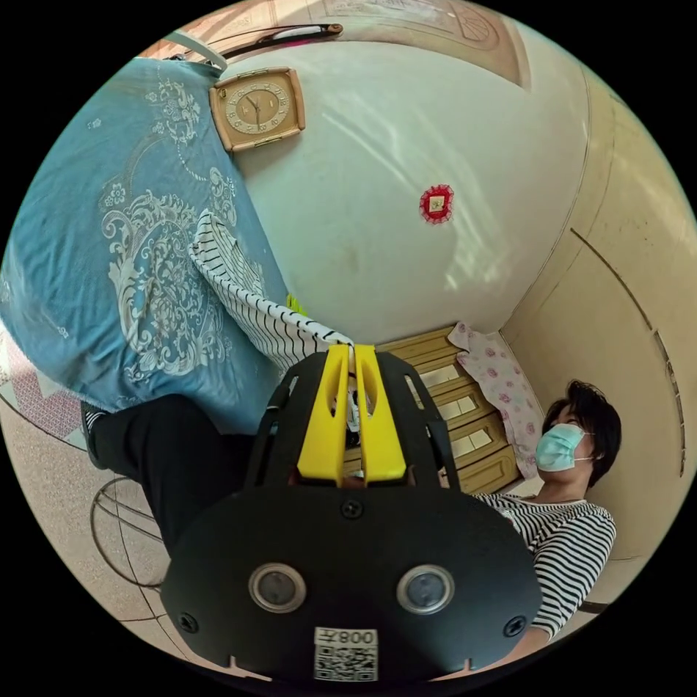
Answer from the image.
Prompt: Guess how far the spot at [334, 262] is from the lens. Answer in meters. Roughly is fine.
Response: 2.1 meters.

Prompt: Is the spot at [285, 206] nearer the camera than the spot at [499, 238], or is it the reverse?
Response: The spot at [285, 206].

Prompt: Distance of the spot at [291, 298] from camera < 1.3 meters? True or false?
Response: False.

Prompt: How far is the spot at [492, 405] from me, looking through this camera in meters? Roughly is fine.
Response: 2.8 meters.

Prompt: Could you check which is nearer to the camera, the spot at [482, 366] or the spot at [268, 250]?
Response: The spot at [268, 250].

